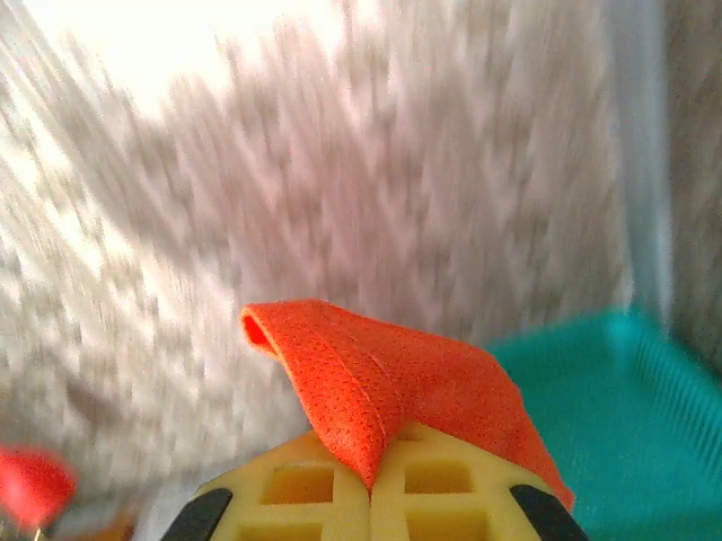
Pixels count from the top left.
Q: What distance separates the t-shirt at pixel column 385, row 378 from the camera?
A. 5 cm B. 9 cm
A: B
Q: How far is it from the t-shirt at pixel column 385, row 378 over to the spot at column 695, row 201?
A. 30 cm B. 104 cm C. 56 cm D. 196 cm
A: C
Q: How much greater is the camera distance to the spot at column 335, row 195 than to the spot at column 388, row 62?
A. 5 cm B. 3 cm C. 8 cm D. 2 cm
A: C
Q: farther from camera: the spot at column 96, row 414 or the spot at column 695, row 201?
A. the spot at column 695, row 201 B. the spot at column 96, row 414
A: B
Q: The spot at column 634, row 70 or the spot at column 565, row 378: which one is farther away from the camera?
A. the spot at column 634, row 70 B. the spot at column 565, row 378
A: B
Q: How far apart are the spot at column 96, row 414 and the spot at column 565, row 378 in real space, point to point?
A. 42 cm B. 22 cm C. 80 cm D. 152 cm
A: C
Q: please estimate depth for the spot at column 349, row 233
A. 18 cm B. 61 cm C. 9 cm D. 33 cm
A: B
